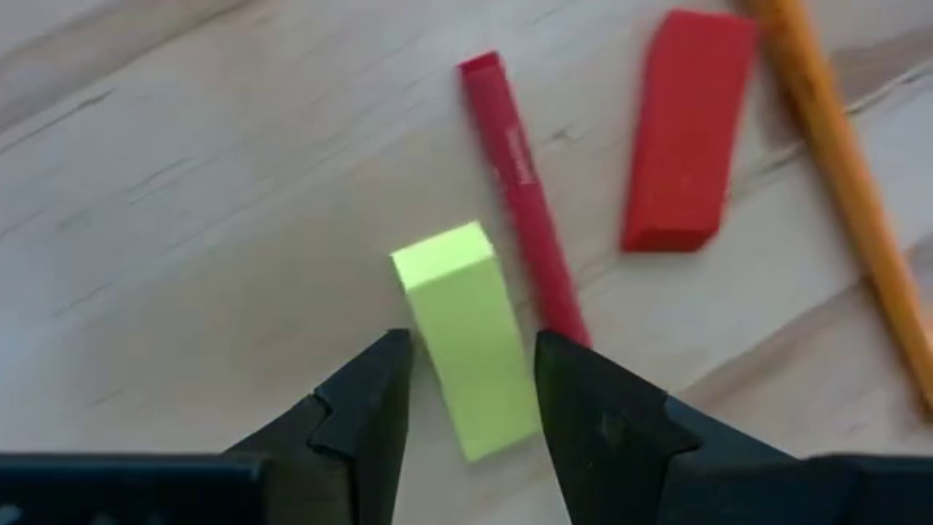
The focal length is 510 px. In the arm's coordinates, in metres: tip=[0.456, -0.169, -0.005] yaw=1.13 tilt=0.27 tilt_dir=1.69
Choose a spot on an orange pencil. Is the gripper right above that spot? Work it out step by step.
Orange pencil: pixel (847, 168)
Spot straight below the gripper: (480, 356)
Gap right in the picture ≈ 0.089 m
Gap up in the picture ≈ 0.039 m
Picture right, in the arm's axes = (cos(yaw), sin(yaw)) = (cos(1.13), sin(1.13)) = (0.427, 0.904)
Picture up, in the arm's axes = (-sin(yaw), cos(yaw)) = (-0.904, 0.427)
Move = gap right * picture right + gap up * picture up = 0.089 * (0.427, 0.904) + 0.039 * (-0.904, 0.427) = (0.003, 0.097) m
Goal = tip + move = (0.456, -0.169) + (0.003, 0.097) = (0.459, -0.072) m
Length of the move = sqrt(0.003^2 + 0.097^2) = 0.097 m
Lined up (within 0.02 m)? 0.097 >= 0.02, so no
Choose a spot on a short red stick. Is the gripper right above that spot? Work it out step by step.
Short red stick: pixel (523, 216)
Spot straight below the gripper: (480, 356)
Gap right in the picture ≈ 0.009 m
Gap up in the picture ≈ 0.030 m
Picture right, in the arm's axes = (cos(yaw), sin(yaw)) = (cos(1.13), sin(1.13)) = (0.427, 0.904)
Picture up, in the arm's axes = (-sin(yaw), cos(yaw)) = (-0.904, 0.427)
Move = gap right * picture right + gap up * picture up = 0.009 * (0.427, 0.904) + 0.030 * (-0.904, 0.427) = (-0.023, 0.021) m
Goal = tip + move = (0.456, -0.169) + (-0.023, 0.021) = (0.433, -0.148) m
Length of the move = sqrt((-0.023)^2 + 0.021^2) = 0.031 m
Lined up (within 0.02 m)? 0.031 >= 0.02, so no
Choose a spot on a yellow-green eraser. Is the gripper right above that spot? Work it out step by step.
Yellow-green eraser: pixel (462, 329)
Spot straight below the gripper: (480, 356)
Gap right in the picture ≈ -0.004 m
Gap up in the picture ≈ 0.007 m
Picture right, in the arm's axes = (cos(yaw), sin(yaw)) = (cos(1.13), sin(1.13)) = (0.427, 0.904)
Picture up, in the arm's axes = (-sin(yaw), cos(yaw)) = (-0.904, 0.427)
Move = gap right * picture right + gap up * picture up = -0.004 * (0.427, 0.904) + 0.007 * (-0.904, 0.427) = (-0.008, -0.001) m
Goal = tip + move = (0.456, -0.169) + (-0.008, -0.001) = (0.448, -0.170) m
Length of the move = sqrt((-0.008)^2 + (-0.001)^2) = 0.008 m
Lined up (within 0.02 m)? 0.008 < 0.02, so yes
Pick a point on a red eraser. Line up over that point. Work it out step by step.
Red eraser: pixel (685, 129)
Spot straight below the gripper: (480, 356)
Gap right in the picture ≈ 0.044 m
Gap up in the picture ≈ 0.047 m
Picture right, in the arm's axes = (cos(yaw), sin(yaw)) = (cos(1.13), sin(1.13)) = (0.427, 0.904)
Picture up, in the arm's axes = (-sin(yaw), cos(yaw)) = (-0.904, 0.427)
Move = gap right * picture right + gap up * picture up = 0.044 * (0.427, 0.904) + 0.047 * (-0.904, 0.427) = (-0.024, 0.060) m
Goal = tip + move = (0.456, -0.169) + (-0.024, 0.060) = (0.432, -0.109) m
Length of the move = sqrt((-0.024)^2 + 0.060^2) = 0.065 m
Lined up already (within 0.02 m)? 0.065 >= 0.02, so no
